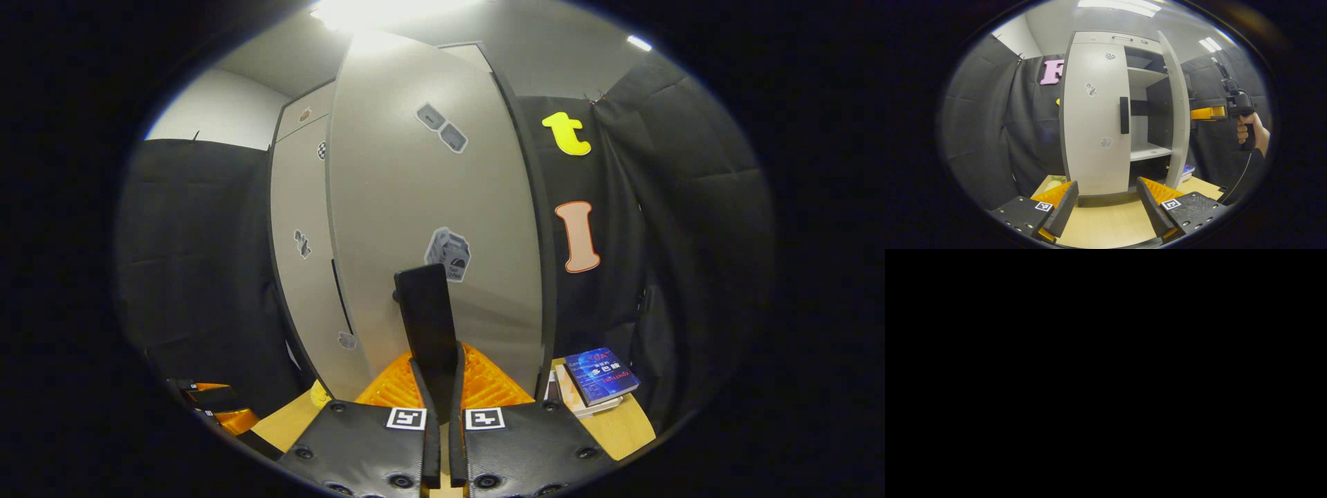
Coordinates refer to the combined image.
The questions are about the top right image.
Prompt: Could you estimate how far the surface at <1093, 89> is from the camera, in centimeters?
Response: Maybe 40.4 centimeters.

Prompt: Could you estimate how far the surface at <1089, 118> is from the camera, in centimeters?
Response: Maybe 41.0 centimeters.

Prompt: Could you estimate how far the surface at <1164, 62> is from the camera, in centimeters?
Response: Maybe 44.5 centimeters.

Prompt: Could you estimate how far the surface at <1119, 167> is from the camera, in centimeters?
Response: Maybe 44.7 centimeters.

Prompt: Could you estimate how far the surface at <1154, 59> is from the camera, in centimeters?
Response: Maybe 51.3 centimeters.

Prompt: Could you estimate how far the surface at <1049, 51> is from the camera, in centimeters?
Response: Maybe 175.0 centimeters.

